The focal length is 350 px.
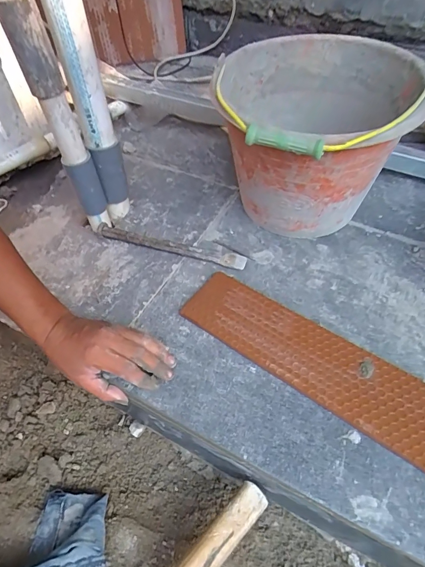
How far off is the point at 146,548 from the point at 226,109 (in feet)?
1.667

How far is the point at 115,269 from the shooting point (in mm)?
536

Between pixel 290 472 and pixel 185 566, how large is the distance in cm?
13.6

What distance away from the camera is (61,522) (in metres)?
0.397

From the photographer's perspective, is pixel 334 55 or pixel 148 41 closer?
pixel 334 55

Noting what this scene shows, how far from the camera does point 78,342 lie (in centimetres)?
39.2

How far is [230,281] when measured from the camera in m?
0.500

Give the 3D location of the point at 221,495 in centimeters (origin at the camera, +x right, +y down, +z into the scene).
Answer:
(1.1, 27.0, 44.0)

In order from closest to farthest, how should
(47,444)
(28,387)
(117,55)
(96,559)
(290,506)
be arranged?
(96,559) < (290,506) < (47,444) < (28,387) < (117,55)

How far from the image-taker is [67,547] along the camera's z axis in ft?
1.169

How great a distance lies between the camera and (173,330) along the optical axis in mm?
462

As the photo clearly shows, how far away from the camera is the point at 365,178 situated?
460 mm

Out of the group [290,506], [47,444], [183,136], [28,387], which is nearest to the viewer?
[290,506]

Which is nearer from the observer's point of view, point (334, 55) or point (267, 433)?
point (267, 433)

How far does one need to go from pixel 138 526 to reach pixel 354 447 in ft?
0.860

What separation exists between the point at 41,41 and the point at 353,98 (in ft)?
1.468

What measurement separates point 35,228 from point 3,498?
400 millimetres

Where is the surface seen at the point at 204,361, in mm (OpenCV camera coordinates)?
(-9, 97, 433)

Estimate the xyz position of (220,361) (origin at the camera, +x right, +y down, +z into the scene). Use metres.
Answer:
(0.009, 0.097, 0.432)

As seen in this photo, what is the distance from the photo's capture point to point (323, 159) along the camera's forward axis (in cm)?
40.8

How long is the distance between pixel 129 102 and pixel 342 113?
0.437 m

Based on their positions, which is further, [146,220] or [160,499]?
[146,220]

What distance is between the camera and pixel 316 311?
18.45 inches
